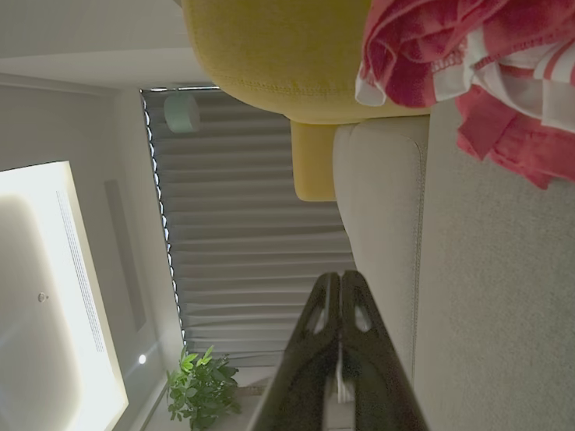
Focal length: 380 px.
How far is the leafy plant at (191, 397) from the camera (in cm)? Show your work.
Physical size ≈ 71.6 cm
Edges: (170, 415), (229, 366)
Size in pixels = sqrt((229 - 170)^2 + (415 - 366)^2) = 77 px
Distance from the camera = focal length * physical size / size in pixels = 380 * 71.6 / 77 = 353.4 cm
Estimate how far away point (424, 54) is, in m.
0.151
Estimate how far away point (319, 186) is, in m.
3.043
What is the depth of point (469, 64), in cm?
12.8
